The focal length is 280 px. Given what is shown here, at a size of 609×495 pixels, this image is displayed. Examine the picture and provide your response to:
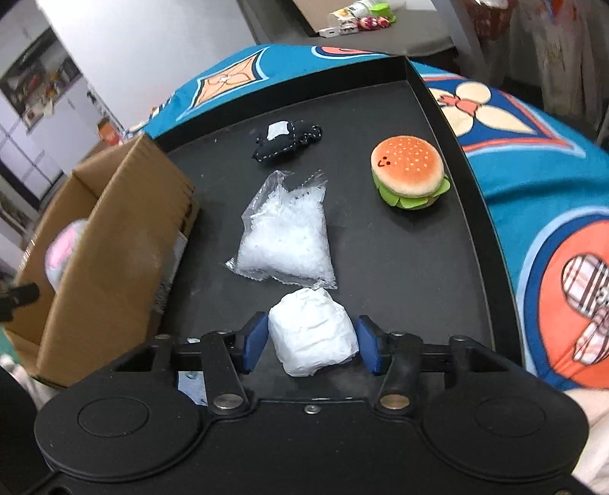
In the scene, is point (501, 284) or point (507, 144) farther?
point (507, 144)

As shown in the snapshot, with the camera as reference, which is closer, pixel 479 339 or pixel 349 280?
pixel 479 339

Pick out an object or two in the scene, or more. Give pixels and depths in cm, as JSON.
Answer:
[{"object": "black tray", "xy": [491, 236], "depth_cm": 13.5}]

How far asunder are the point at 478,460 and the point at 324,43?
0.71 meters

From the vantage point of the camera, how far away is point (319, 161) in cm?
24.0

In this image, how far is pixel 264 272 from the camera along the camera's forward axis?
0.19 m

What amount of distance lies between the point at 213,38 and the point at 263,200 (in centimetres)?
159.7

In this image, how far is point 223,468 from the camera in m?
0.04

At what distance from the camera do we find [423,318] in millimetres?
152

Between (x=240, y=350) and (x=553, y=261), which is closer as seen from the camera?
(x=240, y=350)

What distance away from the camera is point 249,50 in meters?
0.53

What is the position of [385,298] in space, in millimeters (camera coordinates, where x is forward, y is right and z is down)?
(165, 43, 29)

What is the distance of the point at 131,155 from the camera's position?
0.545ft

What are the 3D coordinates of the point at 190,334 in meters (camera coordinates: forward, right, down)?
(0.189, -0.091, 0.062)

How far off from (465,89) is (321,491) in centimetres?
33.9

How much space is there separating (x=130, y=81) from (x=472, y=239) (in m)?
1.63

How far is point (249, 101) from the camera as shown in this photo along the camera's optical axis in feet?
0.98

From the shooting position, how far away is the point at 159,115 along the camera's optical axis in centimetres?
48.3
